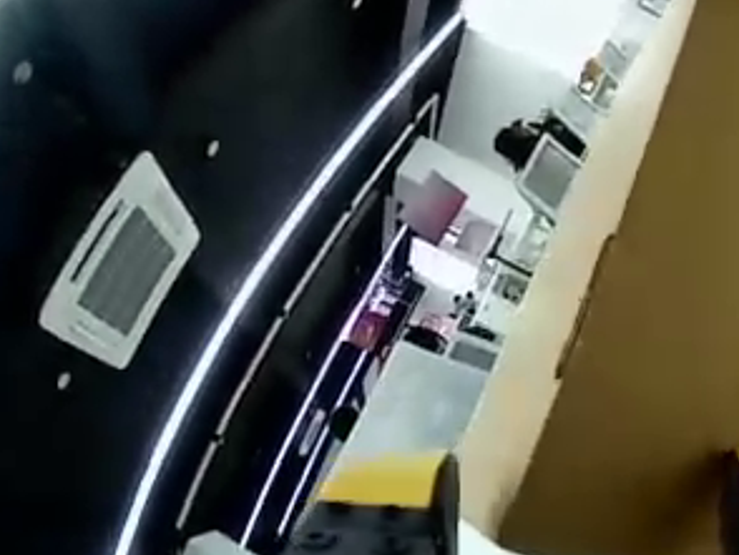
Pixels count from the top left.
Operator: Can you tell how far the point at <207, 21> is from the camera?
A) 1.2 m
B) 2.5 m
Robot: B
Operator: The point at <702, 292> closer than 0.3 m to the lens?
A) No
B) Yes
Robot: B
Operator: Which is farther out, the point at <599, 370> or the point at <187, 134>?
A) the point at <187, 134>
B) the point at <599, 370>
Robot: A
